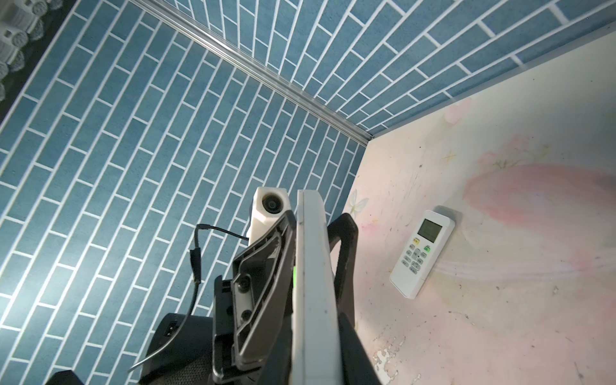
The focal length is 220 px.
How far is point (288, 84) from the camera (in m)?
0.662
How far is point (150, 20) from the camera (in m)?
0.570
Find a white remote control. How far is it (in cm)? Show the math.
Pixel: (428, 238)
Edge pixels: (399, 291), (441, 215)
Span in pixels = √((441 - 399)² + (291 - 215)²) = 87 px
Physical span ≈ 13.1 cm
Depth = focal length × physical span / span in pixels = 220 × 13.1 / 87 = 33.1 cm
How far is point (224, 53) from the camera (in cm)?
61.3
